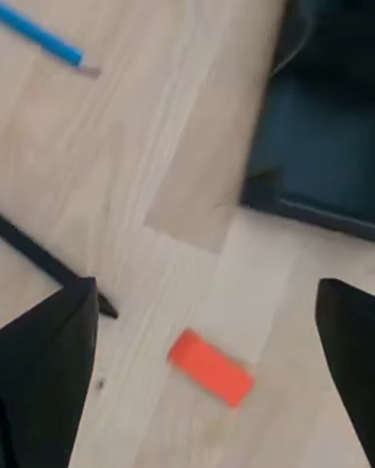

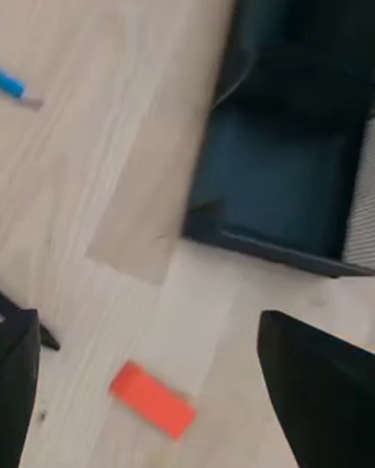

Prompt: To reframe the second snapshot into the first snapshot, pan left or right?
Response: Left.

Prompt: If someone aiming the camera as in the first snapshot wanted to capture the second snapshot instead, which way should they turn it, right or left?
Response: Right.

